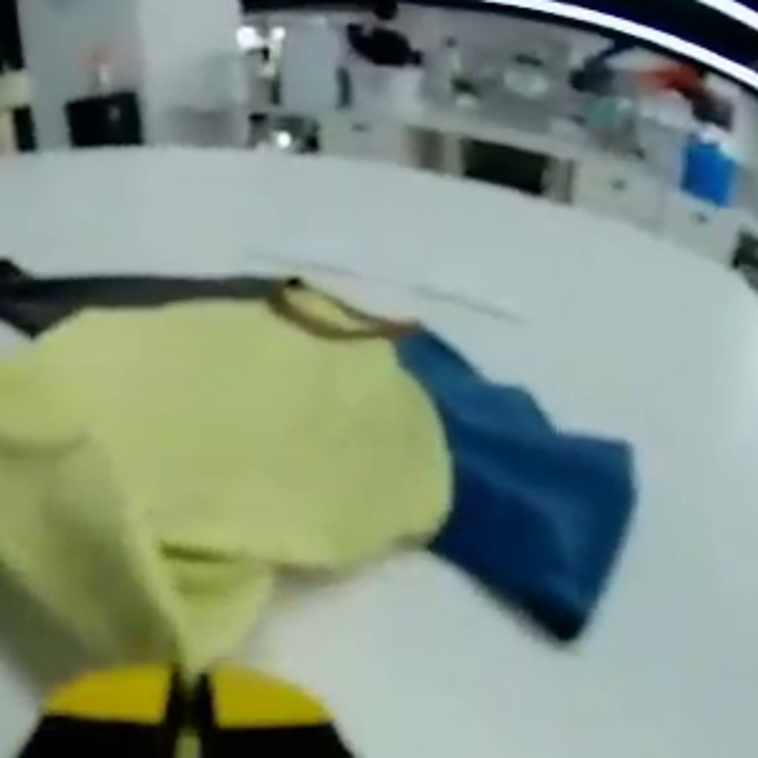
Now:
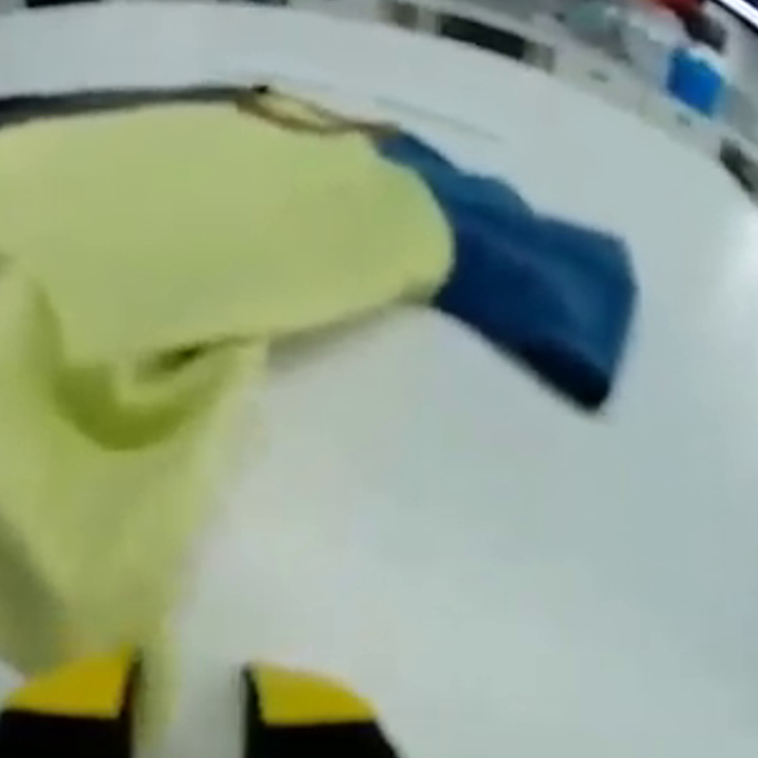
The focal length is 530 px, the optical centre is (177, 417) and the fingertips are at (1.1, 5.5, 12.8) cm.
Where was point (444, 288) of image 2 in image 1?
[440, 532]
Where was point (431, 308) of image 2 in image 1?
[427, 551]
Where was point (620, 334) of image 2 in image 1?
[609, 557]
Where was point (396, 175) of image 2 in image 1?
[412, 391]
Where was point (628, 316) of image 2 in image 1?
[621, 529]
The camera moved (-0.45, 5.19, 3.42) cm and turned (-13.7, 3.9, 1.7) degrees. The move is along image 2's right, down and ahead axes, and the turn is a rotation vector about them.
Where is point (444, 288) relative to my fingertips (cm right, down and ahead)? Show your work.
In image 1: (440, 532)
Lens distortion: too large to triangulate
Estimated depth ~ 20.5 cm
Right of the camera ~ 11.6 cm
Down from the camera ~ -5.7 cm
From the fingertips = (right, down, depth) - fingertips = (11.6, -5.7, 20.5) - (1.1, 5.5, 12.8) = (10.5, -11.2, 7.7) cm
Between the fingers? no
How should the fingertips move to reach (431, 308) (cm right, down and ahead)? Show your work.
In image 1: (427, 551)
Lens distortion: too large to triangulate
Estimated depth ~ 20.5 cm
Right of the camera ~ 10.9 cm
Down from the camera ~ -4.7 cm
From the fingertips = (right, down, depth) - fingertips = (10.9, -4.7, 20.5) - (1.1, 5.5, 12.8) = (9.8, -10.2, 7.7) cm
Between the fingers? no
